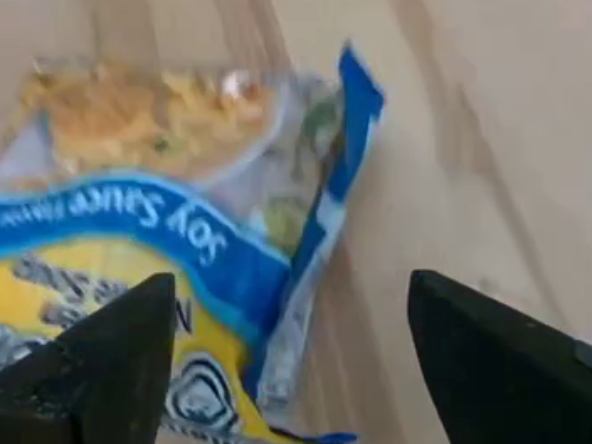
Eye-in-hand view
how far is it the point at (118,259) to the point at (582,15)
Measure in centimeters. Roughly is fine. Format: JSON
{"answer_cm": 15}

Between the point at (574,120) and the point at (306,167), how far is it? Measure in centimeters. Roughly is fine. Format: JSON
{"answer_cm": 8}

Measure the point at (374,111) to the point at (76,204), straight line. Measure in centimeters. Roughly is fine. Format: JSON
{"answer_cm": 9}

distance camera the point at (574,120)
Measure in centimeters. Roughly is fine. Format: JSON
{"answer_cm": 16}

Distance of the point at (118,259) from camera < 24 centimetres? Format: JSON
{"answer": true}

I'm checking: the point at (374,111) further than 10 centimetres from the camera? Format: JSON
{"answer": true}

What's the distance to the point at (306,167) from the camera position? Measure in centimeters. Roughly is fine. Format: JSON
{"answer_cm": 13}

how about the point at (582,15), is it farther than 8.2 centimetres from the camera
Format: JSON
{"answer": true}

